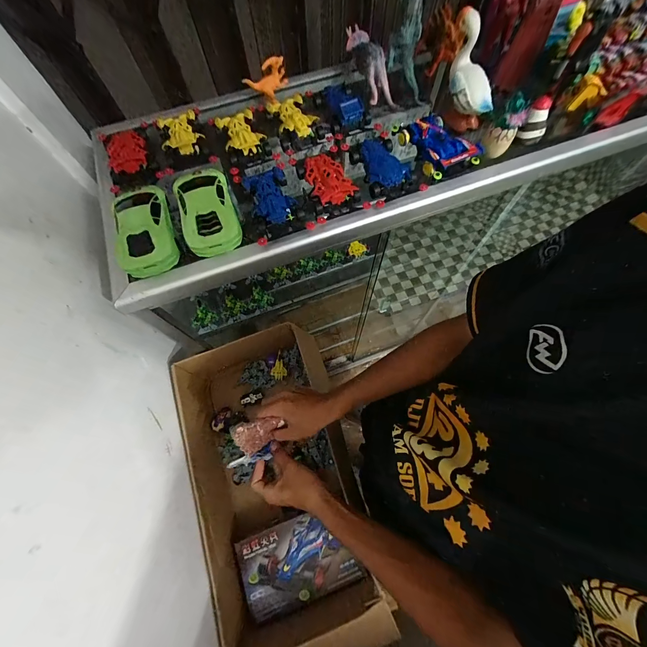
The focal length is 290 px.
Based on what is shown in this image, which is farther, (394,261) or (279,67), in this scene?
(394,261)

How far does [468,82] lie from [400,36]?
180 mm

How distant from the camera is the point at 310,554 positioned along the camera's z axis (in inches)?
22.51

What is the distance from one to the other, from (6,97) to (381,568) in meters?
0.880

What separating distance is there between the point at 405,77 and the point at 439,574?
2.811 feet

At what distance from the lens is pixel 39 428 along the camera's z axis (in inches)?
12.64

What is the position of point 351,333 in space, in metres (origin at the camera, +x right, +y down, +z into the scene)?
(0.134, 0.047, 1.381)

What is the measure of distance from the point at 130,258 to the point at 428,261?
1562 mm

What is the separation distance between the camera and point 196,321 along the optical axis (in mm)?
657

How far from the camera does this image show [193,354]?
635 mm

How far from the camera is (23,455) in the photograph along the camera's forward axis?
11.50 inches

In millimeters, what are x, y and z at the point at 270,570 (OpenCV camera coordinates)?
(-104, 482, 569)

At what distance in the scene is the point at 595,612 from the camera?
0.179 m

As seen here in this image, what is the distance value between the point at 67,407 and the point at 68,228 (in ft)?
1.038

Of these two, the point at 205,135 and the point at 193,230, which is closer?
the point at 193,230

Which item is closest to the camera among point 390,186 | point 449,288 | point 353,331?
point 390,186

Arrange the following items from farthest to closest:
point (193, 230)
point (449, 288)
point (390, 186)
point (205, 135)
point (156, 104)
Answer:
point (449, 288) → point (156, 104) → point (205, 135) → point (390, 186) → point (193, 230)

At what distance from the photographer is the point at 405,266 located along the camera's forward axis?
5.422 feet

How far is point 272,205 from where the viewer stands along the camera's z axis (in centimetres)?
43.4

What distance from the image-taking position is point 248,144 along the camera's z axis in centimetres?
47.4

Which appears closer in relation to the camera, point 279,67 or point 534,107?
point 534,107

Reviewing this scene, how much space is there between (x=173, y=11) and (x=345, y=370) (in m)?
1.292

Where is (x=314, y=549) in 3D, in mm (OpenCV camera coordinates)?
(-18, 446, 574)
